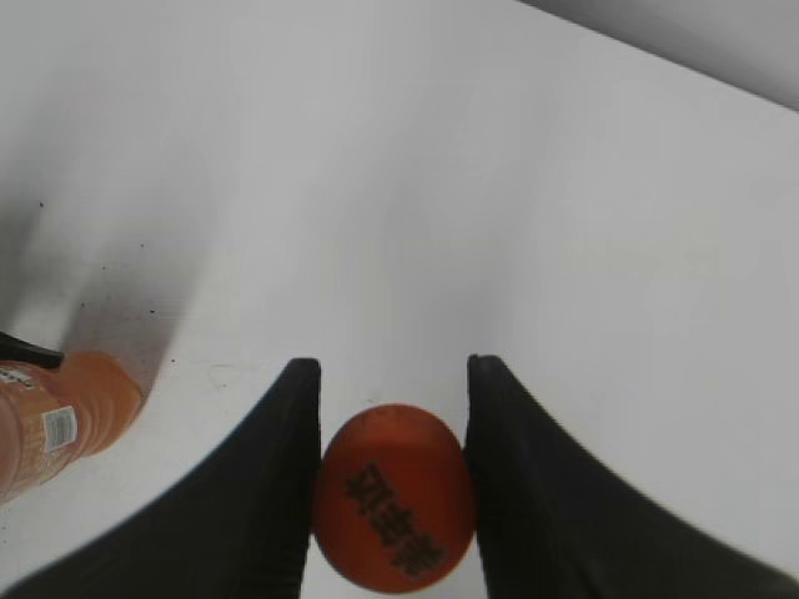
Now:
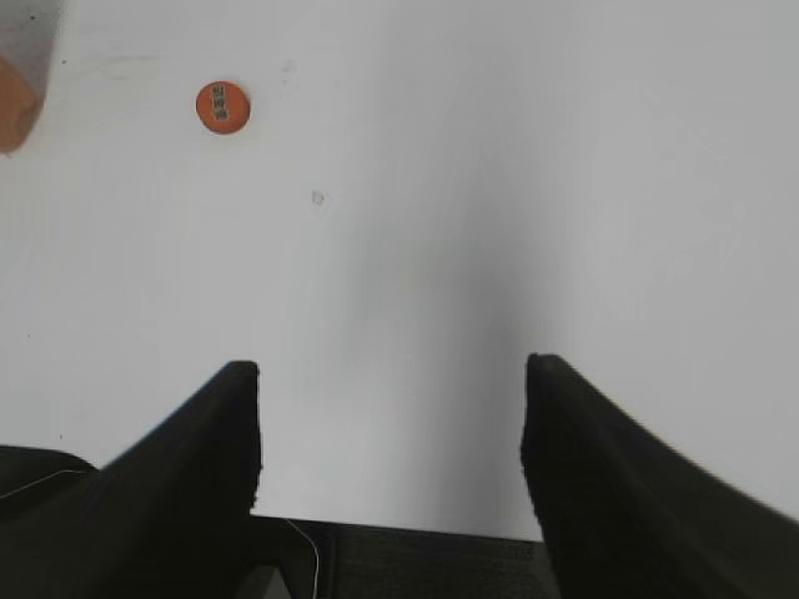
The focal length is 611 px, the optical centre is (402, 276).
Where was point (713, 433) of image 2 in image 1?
out of view
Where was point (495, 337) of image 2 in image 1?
out of view
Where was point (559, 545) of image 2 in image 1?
on the gripper
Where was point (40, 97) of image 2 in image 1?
[146, 392]
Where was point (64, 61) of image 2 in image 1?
[173, 360]
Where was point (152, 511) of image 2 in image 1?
on the gripper
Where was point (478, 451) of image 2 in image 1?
out of view
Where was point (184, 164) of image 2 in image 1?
hidden
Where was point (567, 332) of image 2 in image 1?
out of view
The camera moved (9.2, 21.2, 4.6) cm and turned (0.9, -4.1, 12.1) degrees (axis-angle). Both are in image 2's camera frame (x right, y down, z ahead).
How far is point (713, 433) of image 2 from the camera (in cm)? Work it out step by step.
In image 1: out of view, so can't triangulate
Depth by eye ≈ 34.9 cm
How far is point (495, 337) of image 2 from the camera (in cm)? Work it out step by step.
In image 1: out of view, so can't triangulate
Depth by eye ≈ 34.9 cm
